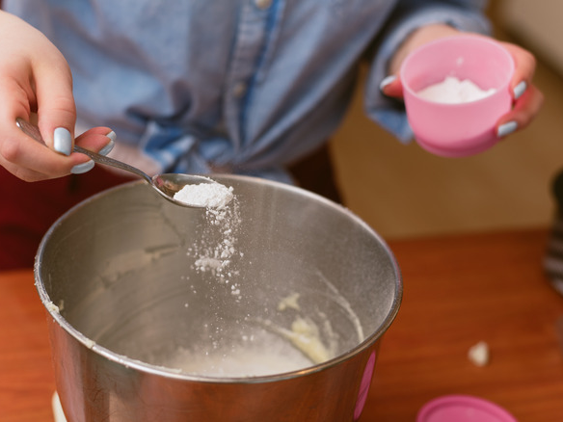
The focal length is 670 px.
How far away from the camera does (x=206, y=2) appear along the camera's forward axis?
750 millimetres

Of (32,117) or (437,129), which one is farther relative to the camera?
(437,129)

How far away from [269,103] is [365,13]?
0.16 meters

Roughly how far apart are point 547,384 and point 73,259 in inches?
20.5

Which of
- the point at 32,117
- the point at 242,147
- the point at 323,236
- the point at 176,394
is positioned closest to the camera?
the point at 176,394

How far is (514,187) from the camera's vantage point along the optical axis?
7.95 feet

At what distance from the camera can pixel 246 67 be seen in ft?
2.72

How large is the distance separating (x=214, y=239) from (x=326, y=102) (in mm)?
393

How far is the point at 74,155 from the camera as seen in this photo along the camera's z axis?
0.45m

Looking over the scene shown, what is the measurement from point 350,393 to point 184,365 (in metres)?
0.22

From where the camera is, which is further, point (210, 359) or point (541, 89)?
point (541, 89)

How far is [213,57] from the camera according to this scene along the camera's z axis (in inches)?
31.5

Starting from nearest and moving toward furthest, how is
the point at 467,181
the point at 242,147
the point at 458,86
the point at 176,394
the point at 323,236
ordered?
the point at 176,394 < the point at 323,236 < the point at 458,86 < the point at 242,147 < the point at 467,181

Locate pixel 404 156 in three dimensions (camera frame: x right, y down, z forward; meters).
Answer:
(0.47, -0.21, 2.58)

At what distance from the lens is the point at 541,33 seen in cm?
305

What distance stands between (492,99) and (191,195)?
0.31m

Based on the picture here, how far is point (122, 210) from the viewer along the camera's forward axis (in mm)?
572

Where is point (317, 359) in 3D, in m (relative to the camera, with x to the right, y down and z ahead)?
(0.03, 0.14, 0.66)

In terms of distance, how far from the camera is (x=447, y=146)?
27.0 inches

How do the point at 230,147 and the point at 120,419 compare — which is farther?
the point at 230,147

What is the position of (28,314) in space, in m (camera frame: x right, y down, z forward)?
(-0.28, 0.12, 0.73)

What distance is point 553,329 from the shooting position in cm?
82

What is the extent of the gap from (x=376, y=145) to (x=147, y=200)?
212 cm
